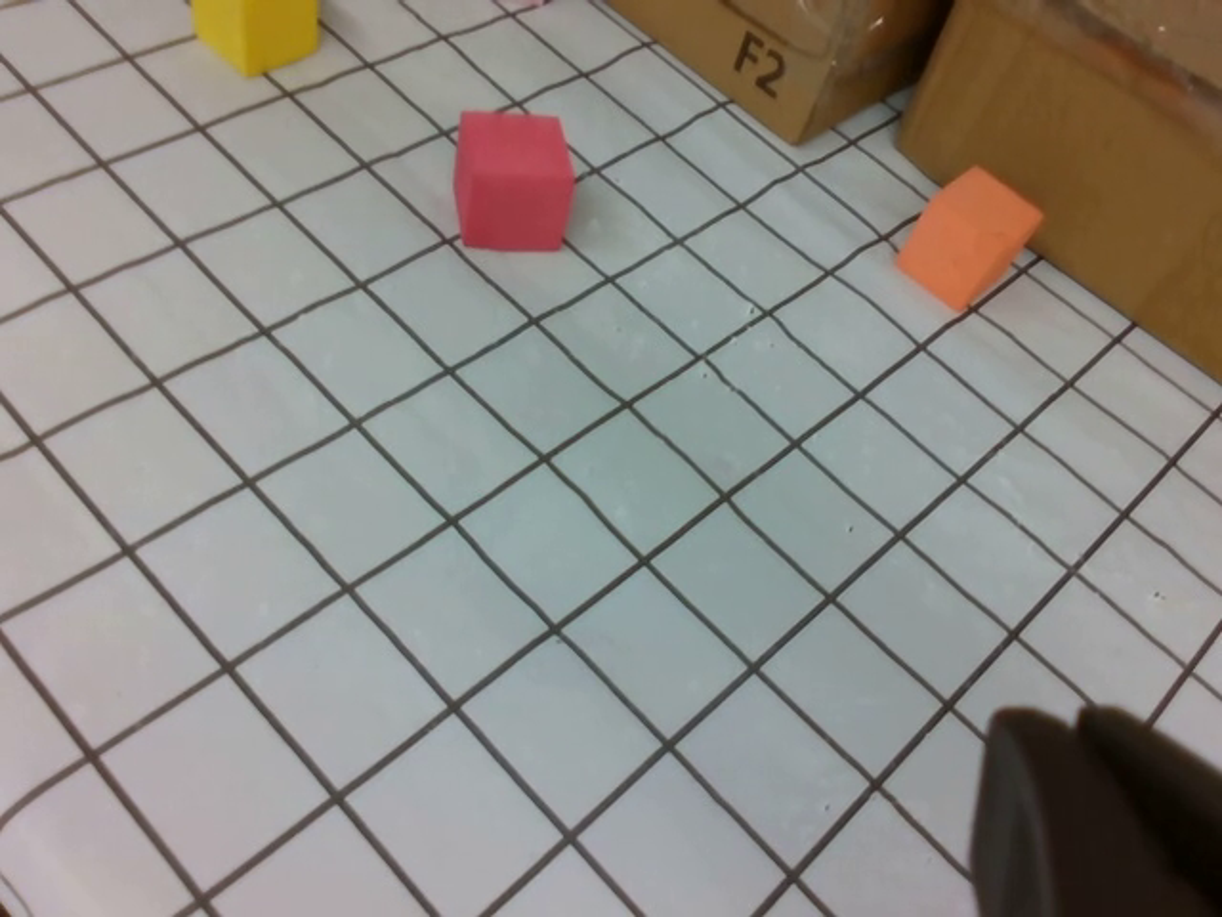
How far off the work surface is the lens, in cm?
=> 30.0 cm
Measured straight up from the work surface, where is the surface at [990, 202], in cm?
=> 3.6 cm
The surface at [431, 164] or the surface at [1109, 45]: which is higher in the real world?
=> the surface at [1109, 45]
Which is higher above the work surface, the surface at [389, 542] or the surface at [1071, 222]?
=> the surface at [1071, 222]
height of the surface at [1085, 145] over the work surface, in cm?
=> 5.5 cm
